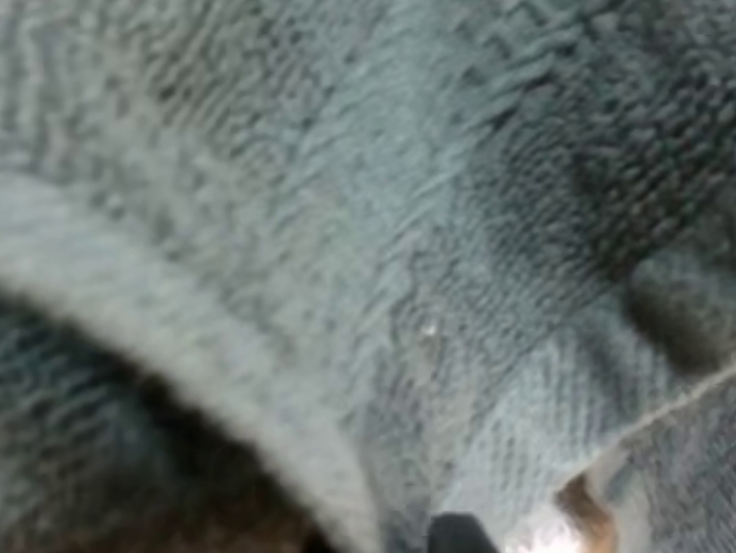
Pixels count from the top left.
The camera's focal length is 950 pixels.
Q: how far away is pixel (677, 94) from the camera in this shot
(Unit: cm)
A: 10.9 cm
Q: Could you work out the distance between pixel (558, 171) and pixel (573, 107) in cm?
A: 0.8 cm
Q: I'd like the distance from the camera to pixel (692, 77). (Unit: cm)
A: 10.7 cm
Q: I'm wondering how far pixel (705, 307) is from pixel (677, 94). (Unit: cm)
A: 2.7 cm
